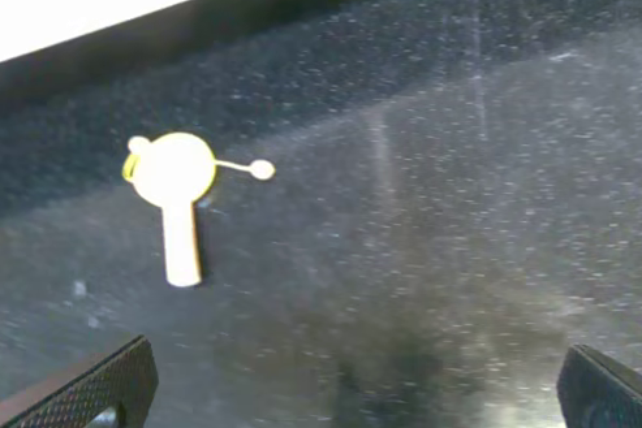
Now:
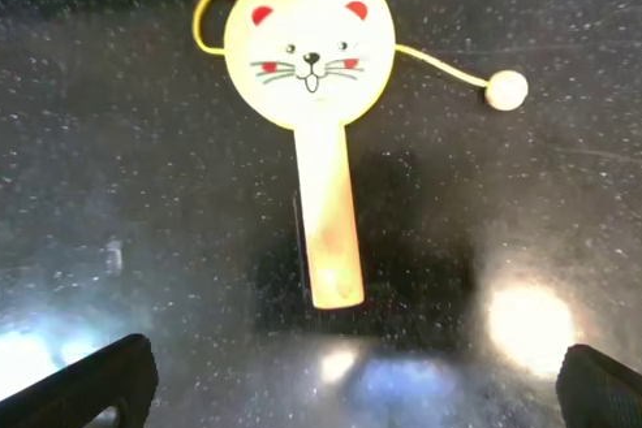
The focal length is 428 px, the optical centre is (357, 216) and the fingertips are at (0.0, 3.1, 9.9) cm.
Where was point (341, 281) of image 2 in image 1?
[188, 272]
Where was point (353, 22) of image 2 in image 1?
[189, 155]
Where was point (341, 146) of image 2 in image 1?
[191, 211]
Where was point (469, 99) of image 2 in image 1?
[249, 178]
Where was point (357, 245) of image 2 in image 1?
[197, 253]
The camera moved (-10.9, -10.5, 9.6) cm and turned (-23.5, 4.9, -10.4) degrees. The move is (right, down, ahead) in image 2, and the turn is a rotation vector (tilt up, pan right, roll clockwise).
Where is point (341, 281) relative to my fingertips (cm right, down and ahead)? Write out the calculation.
Match in image 1: (188, 272)
Lens distortion: small
With the camera's turn undone = (188, 272) rotated by (23.5, -4.9, 10.4) degrees = (143, 54)
Disparity in y = 54 - 281 = -227 px
Pixels from centre = 54 - 216 = -162 px
Depth = (focal length * move down - pixels from centre * move ahead) / disparity = (428 * (-10.5) - (-162) * 9.6) / (-227) = (-4494 - (-1555.2)) / (-227) = -2938.8 / (-227) = 12.9 cm
Right of the camera = (x - centre x) * depth / focal length = (341 - 357) * 12.9 / 428 = -0.5 cm
Down from the camera = (y - centre y) * depth / focal length = (281 - 216) * 12.9 / 428 = 2.0 cm
From the fingertips = (right, down, depth) - fingertips = (-0.5, 2.0, 12.9) - (0.0, 3.1, 9.9) = (-0.5, -1.1, 3.0) cm
Would the fingertips close on that exact spot? no
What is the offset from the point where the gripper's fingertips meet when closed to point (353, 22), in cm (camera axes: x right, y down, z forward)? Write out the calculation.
Match in image 1: (189, 155)
Lens distortion: small
With the camera's turn undone = (189, 155) rotated by (23.5, -4.9, 10.4) degrees = (144, -97)
Disparity in x = 144 - 353 = -209 px
Pixels from centre = 144 - 357 = -213 px
Depth = (focal length * move right - pixels from centre * move ahead) / disparity = (428 * (-10.9) - (-213) * 9.6) / (-209) = (-4665.2 - (-2044.8)) / (-209) = -2620.4 / (-209) = 12.5 cm
Right of the camera = (x - centre x) * depth / focal length = (353 - 357) * 12.5 / 428 = -0.1 cm
Down from the camera = (y - centre y) * depth / focal length = (22 - 216) * 12.5 / 428 = -5.7 cm
From the fingertips = (right, down, depth) - fingertips = (-0.1, -5.7, 12.5) - (0.0, 3.1, 9.9) = (-0.1, -8.8, 2.6) cm
Would the fingertips close on that exact spot? no
